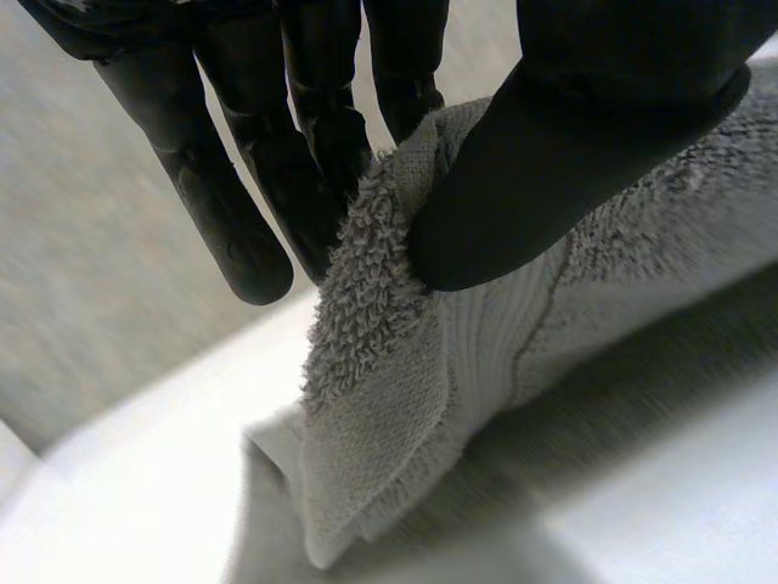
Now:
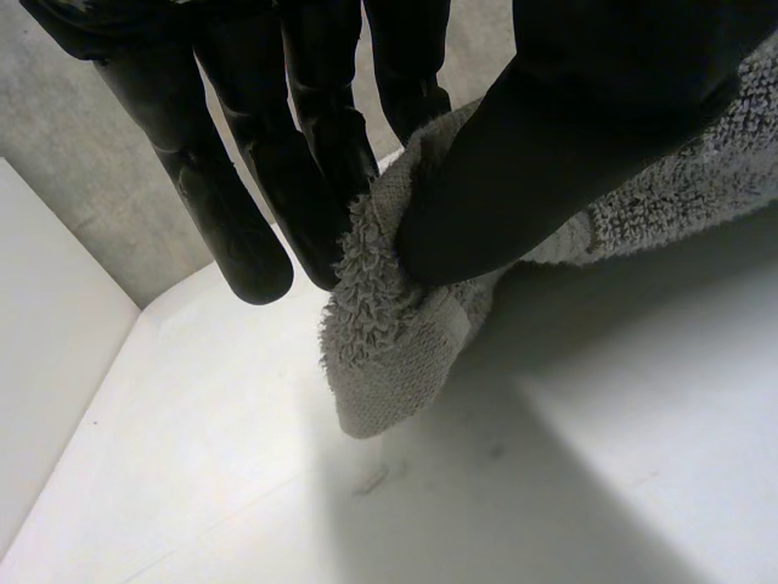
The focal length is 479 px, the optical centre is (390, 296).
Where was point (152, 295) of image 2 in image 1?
[54, 434]
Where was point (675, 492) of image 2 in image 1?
out of view
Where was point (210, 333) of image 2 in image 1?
[95, 523]
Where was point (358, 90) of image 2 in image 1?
hidden
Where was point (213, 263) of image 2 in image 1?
[130, 401]
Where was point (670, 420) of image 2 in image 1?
out of view
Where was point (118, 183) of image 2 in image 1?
[23, 316]
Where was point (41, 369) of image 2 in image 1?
out of view
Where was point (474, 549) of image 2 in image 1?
out of view
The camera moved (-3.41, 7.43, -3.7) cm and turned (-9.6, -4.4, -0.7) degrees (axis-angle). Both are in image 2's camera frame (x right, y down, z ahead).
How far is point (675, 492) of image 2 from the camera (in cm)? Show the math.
Same point in image 1: out of view, so can't triangulate
Depth by eye: about 13.6 cm
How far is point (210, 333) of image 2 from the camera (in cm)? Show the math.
Same point in image 1: (95, 523)
Lens distortion: small
Without the rotation = (95, 523) rotated by (9.6, 4.4, 0.7) degrees = (157, 421)
Parallax in y = 421 - 333 = 88 px
Pixels from centre = 421 - 296 = 125 px
Depth = (focal length * move down - pixels from centre * move ahead) / parallax = (479 * 7.43 - 125 * (-3.7)) / 88 = (3558.97 - (-462.5)) / 88 = 4021.47 / 88 = 45.7 cm
